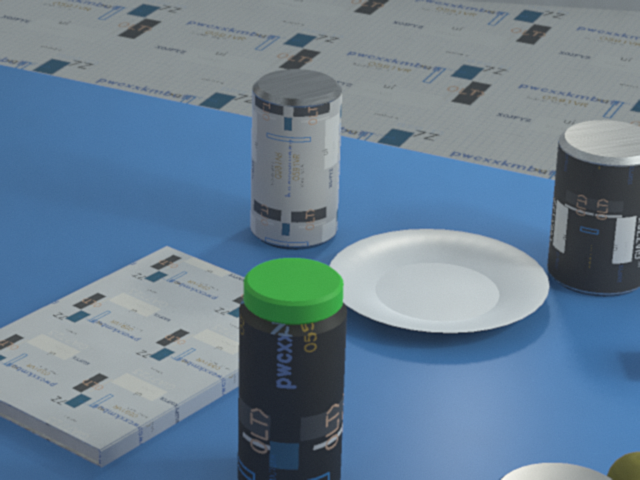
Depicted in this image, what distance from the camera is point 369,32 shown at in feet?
12.498

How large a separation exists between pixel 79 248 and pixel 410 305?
0.844ft

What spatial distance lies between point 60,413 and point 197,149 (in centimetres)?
44.3

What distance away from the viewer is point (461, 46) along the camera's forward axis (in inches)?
147.80

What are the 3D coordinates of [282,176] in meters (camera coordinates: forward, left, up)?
(1.418, 0.027, 0.047)

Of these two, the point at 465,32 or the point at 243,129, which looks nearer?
the point at 243,129

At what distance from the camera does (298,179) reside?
1.418 m

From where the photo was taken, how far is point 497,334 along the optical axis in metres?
1.341

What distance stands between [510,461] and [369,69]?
2477mm

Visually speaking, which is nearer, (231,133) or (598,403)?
(598,403)

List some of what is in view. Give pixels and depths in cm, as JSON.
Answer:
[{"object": "plate", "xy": [440, 280], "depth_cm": 140.2}]

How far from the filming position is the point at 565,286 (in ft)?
4.595

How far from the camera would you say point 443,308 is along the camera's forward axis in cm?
136.4

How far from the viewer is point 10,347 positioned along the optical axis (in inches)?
50.46

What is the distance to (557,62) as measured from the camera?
3.691 metres

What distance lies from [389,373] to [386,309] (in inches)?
2.94

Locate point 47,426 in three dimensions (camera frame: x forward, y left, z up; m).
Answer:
(1.204, 0.170, -0.116)

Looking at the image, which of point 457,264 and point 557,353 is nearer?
point 557,353
